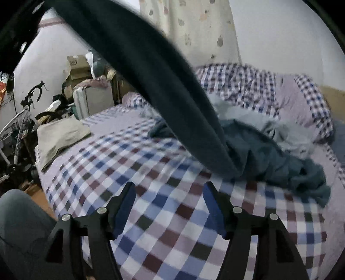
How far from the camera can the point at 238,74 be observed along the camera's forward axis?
0.732 meters

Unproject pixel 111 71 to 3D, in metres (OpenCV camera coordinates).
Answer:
(-0.718, -0.950, 1.292)

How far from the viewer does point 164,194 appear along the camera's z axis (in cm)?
22.2

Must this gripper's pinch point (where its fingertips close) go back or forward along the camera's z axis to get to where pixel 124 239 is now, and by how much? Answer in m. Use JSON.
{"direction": "forward", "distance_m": 0.027}

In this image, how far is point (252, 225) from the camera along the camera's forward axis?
0.061 m

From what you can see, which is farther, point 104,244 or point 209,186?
point 209,186

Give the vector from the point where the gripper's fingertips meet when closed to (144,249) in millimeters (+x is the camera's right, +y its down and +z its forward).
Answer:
(-36, 100, 13)

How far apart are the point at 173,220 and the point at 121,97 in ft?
5.390

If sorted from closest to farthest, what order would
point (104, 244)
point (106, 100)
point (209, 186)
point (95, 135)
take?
1. point (104, 244)
2. point (209, 186)
3. point (95, 135)
4. point (106, 100)

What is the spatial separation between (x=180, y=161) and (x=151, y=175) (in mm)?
73

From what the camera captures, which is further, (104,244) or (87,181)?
(87,181)

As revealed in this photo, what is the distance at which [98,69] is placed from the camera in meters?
1.258

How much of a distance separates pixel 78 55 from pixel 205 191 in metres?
2.153

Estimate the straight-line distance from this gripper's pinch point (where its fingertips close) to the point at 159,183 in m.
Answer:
0.123

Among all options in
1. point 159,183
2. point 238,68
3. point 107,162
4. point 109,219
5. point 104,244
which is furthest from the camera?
point 238,68

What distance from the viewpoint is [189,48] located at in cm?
109.7

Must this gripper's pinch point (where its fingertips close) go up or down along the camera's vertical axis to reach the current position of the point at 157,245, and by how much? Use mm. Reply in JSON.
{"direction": "down", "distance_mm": 94}

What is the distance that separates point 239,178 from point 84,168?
1.246 ft

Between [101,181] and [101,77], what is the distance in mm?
1415

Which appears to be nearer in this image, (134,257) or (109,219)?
(109,219)

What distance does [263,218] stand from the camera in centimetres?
6.3

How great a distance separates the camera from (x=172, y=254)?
0.439 ft

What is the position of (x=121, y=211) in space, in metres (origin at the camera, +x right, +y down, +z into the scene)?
(-0.033, 0.042, 0.078)

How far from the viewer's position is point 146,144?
0.397 m

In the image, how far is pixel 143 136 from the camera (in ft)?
1.551

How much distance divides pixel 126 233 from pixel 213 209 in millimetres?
149

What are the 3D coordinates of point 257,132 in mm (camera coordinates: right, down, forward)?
(205, -40, 262)
